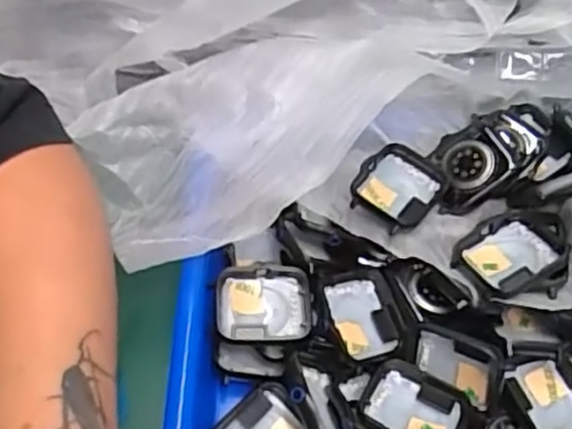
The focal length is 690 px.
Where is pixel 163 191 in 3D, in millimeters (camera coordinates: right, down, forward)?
(-64, -12, 363)

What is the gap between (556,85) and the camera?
1.288 ft

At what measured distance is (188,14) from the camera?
34.5 cm

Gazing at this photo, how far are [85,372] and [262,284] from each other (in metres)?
0.12

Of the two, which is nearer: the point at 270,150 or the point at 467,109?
the point at 270,150

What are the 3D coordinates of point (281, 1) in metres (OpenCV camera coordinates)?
(-0.002, -0.108, 0.350)

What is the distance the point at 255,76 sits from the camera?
14.59 inches

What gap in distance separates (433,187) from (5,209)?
0.20 m

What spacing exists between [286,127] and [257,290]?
3.43 inches

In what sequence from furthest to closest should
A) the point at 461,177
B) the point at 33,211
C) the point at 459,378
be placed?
the point at 461,177 → the point at 459,378 → the point at 33,211

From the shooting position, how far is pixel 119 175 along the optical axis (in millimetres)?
364

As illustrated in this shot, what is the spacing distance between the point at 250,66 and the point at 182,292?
133mm

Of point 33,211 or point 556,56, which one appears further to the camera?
point 556,56

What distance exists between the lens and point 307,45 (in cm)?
37.5

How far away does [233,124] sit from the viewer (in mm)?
365

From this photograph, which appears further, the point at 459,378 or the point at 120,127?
the point at 120,127

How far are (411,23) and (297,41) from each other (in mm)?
63

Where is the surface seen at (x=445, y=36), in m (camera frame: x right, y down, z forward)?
(0.086, -0.097, 0.379)

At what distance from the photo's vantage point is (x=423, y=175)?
347 mm

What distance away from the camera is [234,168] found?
1.138ft

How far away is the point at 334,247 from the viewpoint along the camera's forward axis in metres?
0.34

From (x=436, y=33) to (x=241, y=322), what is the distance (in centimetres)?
19.1

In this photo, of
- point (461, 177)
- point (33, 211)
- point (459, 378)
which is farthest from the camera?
point (461, 177)
